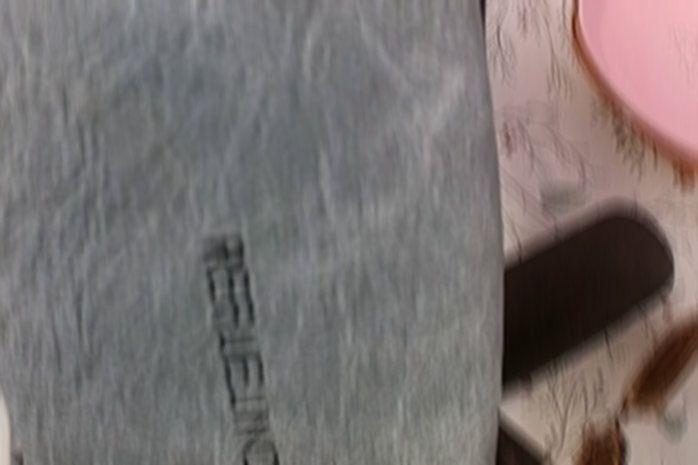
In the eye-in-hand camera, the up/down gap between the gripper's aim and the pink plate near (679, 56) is 0.036 m up.
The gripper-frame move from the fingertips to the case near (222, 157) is 0.006 m to the left, 0.065 m up and 0.011 m back.
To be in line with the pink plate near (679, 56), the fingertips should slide 0.286 m to the right.
